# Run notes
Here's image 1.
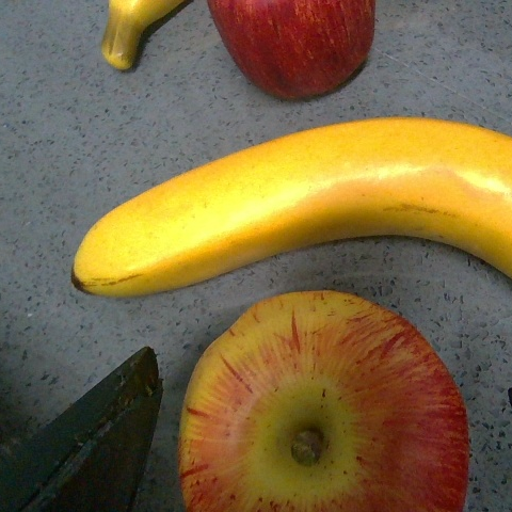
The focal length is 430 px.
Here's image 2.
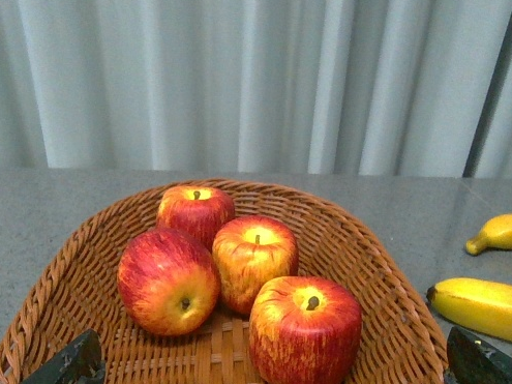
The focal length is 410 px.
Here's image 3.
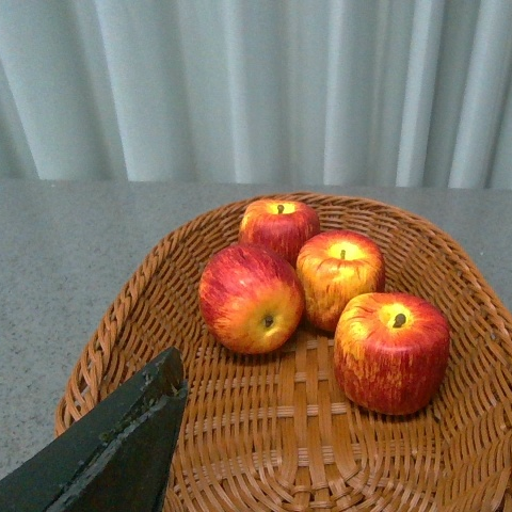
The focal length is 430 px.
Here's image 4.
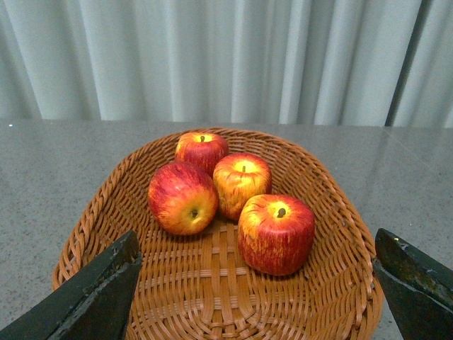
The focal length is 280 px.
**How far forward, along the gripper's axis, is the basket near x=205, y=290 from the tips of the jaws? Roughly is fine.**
0.09 m

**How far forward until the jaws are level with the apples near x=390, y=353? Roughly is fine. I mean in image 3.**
0.10 m

